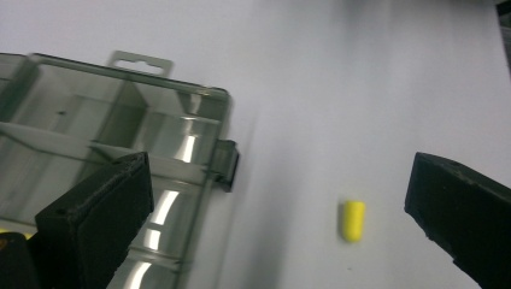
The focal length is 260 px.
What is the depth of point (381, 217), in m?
0.18
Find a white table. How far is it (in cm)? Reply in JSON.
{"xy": [362, 72], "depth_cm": 22.2}
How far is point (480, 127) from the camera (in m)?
0.21
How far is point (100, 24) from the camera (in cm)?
23.0
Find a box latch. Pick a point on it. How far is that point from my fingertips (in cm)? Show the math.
Where the fingertips would meet: at (277, 162), depth ≈ 11.4 cm
Box latch: at (224, 164), depth ≈ 15.2 cm
Ahead = object depth - fingertip depth = 15.2 - 11.4 = 3.8 cm
Right of the fingertips ≈ -2.7 cm
Down from the fingertips ≈ 0.4 cm
Straight-line distance = sqrt(ahead^2 + right^2 + down^2) = sqrt(3.8^2 + (-2.7)^2 + 0.4^2) = 4.7 cm
